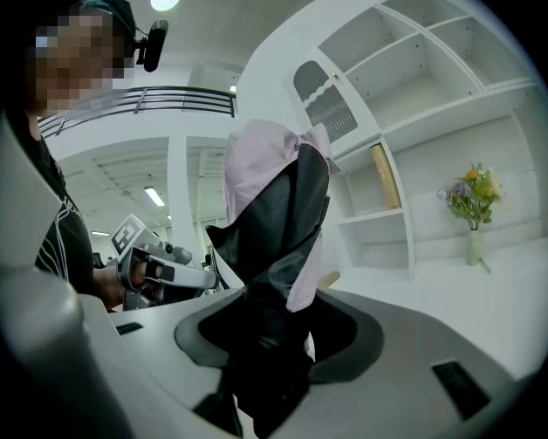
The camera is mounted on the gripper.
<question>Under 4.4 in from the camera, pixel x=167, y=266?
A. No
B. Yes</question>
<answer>A. No</answer>
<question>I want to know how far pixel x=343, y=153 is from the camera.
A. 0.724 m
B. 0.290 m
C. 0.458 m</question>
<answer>C. 0.458 m</answer>
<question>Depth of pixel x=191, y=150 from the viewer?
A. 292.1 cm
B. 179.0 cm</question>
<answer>B. 179.0 cm</answer>
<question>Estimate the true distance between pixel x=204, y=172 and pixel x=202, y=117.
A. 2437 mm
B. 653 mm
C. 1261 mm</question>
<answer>C. 1261 mm</answer>
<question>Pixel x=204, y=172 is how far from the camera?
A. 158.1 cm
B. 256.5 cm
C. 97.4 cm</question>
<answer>B. 256.5 cm</answer>
